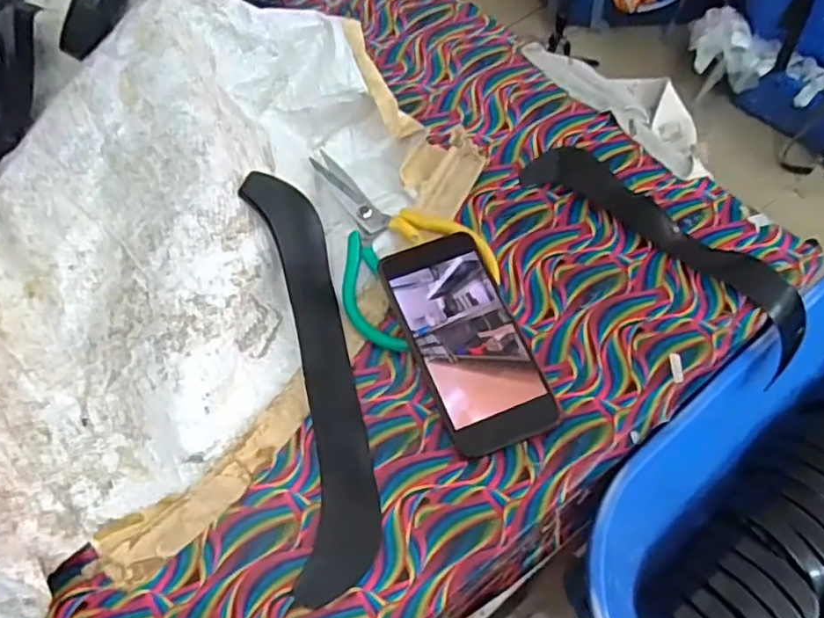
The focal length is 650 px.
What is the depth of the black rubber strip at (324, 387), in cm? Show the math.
Opposite edges: (283, 180), (341, 595)
True size across the line of sight ≈ 27.8 cm
Size in pixels = √((341 - 283)² + (595 - 180)²) = 419 px
Depth = focal length · true size / size in pixels = 650 · 27.8 / 419 = 43.1 cm
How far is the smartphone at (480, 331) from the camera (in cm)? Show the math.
Opposite edges: (419, 245), (515, 444)
True size across the line of sight ≈ 15.5 cm
Size in pixels = √((515 - 419)² + (444 - 245)²) = 221 px
Depth = focal length · true size / size in pixels = 650 · 15.5 / 221 = 45.6 cm
